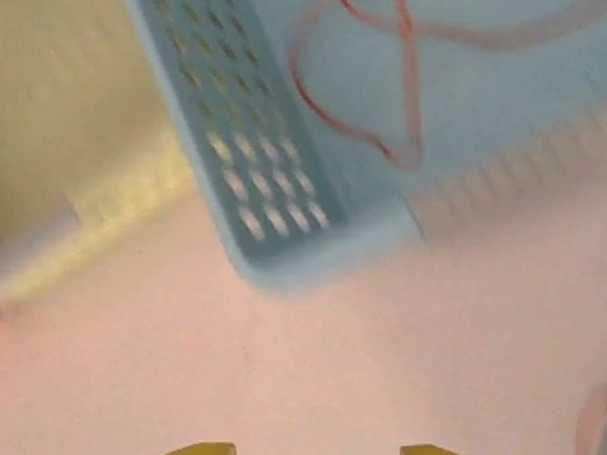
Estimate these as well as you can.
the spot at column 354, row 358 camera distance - 31.7 cm
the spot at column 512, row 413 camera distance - 28.4 cm
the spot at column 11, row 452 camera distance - 43.0 cm
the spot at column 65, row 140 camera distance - 38.8 cm
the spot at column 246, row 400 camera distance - 34.5 cm
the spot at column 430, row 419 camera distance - 30.1 cm
